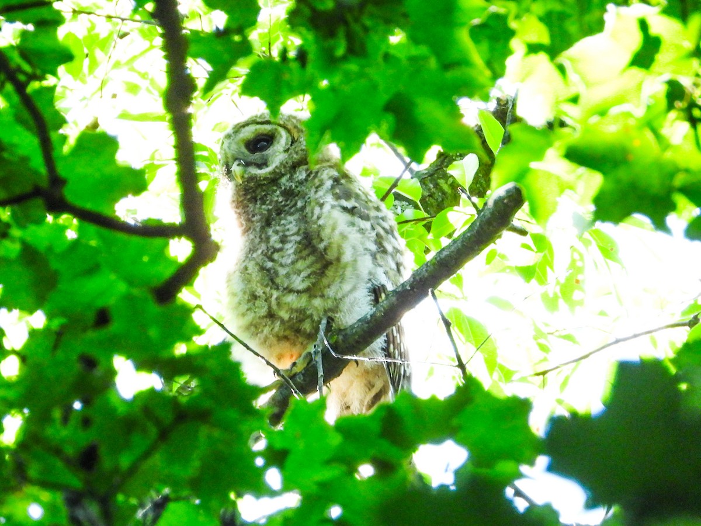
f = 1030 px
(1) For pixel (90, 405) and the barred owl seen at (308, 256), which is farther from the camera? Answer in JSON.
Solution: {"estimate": "barred owl seen at (308, 256)"}
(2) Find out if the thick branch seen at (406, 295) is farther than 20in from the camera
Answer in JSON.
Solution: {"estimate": true}
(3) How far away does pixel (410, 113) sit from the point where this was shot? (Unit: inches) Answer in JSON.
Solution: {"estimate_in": 27.0}
